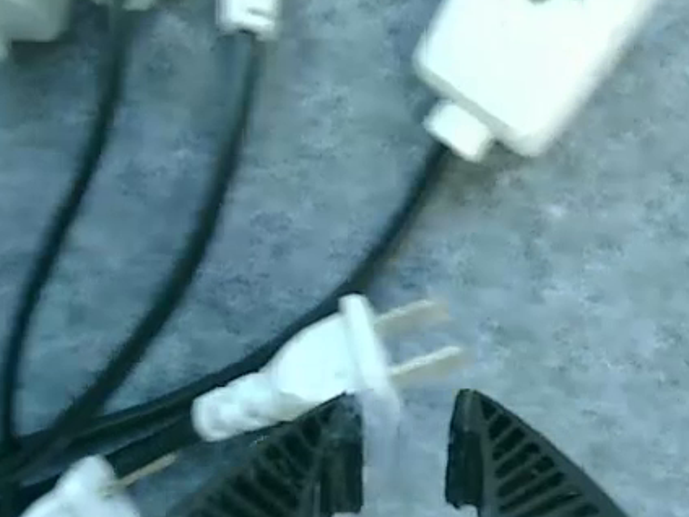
**Question:** If I'm looking through this camera, how far away is the white two-prong plug seen at [329, 371]?
**Answer:** Approx. 13.5 cm

**Question:** If I'm looking through this camera, how far away is the spot at [65, 498]?
**Answer:** Approx. 13.3 cm

**Question:** If I'm looking through this camera, how far away is the spot at [426, 57]?
**Answer:** Approx. 13.3 cm

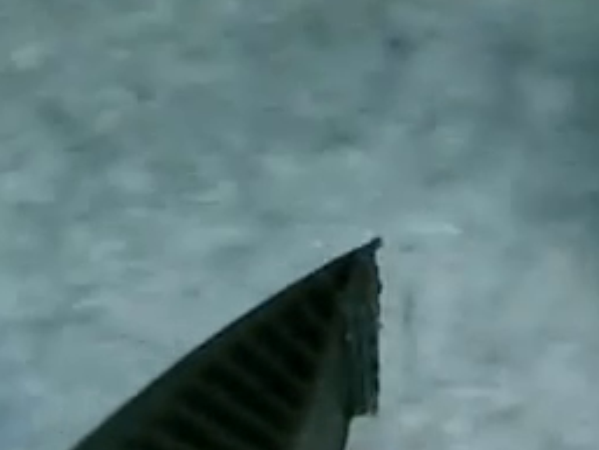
**Question:** If I'm looking through this camera, how far away is the spot at [71, 66]?
**Answer:** Approx. 14.5 cm

**Question:** If I'm looking through this camera, how far away is the spot at [520, 350]?
**Answer:** Approx. 14.1 cm

**Question:** If I'm looking through this camera, how far away is the spot at [252, 192]?
**Answer:** Approx. 14.4 cm

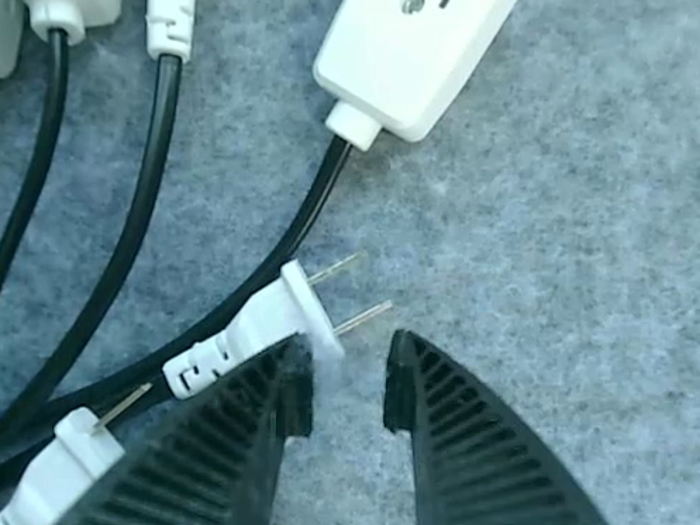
**Question:** If I'm looking through this camera, how far away is the single outlet socket seen at [423, 16]?
**Answer:** Approx. 12.9 cm

**Question:** If I'm looking through this camera, how far away is the spot at [252, 182]?
**Answer:** Approx. 14.9 cm

**Question:** If I'm looking through this camera, how far away is the spot at [282, 397]?
**Answer:** Approx. 11.0 cm

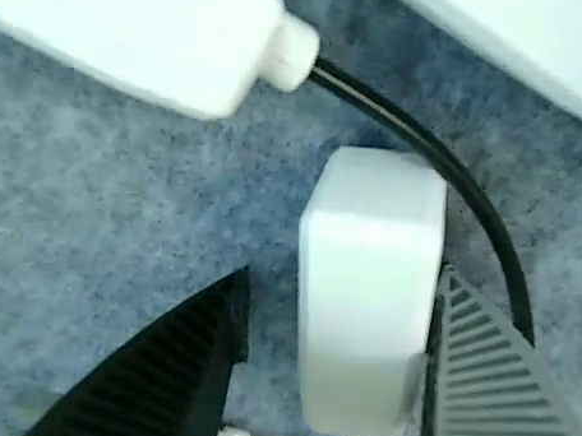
**Question:** If I'm looking through this camera, how far away is the white socket block seen at [370, 250]?
**Answer:** Approx. 9.3 cm

**Question:** If I'm looking through this camera, how far away is the spot at [405, 232]?
**Answer:** Approx. 9.1 cm

**Question:** If I'm looking through this camera, how far away is the spot at [472, 121]?
**Answer:** Approx. 10.6 cm

